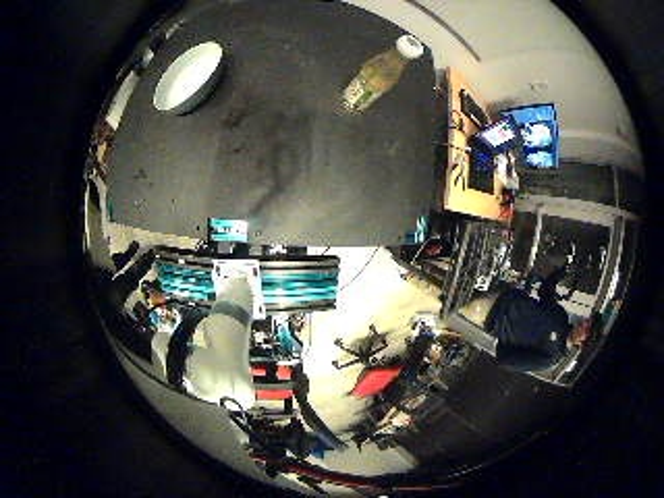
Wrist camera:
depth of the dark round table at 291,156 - 31.6 cm.
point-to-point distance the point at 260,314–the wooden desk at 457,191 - 83.8 cm.
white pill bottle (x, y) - Not in the image.
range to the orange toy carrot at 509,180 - No orange toy carrot visible.
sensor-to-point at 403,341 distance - 169.9 cm.
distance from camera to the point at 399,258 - 118.2 cm.
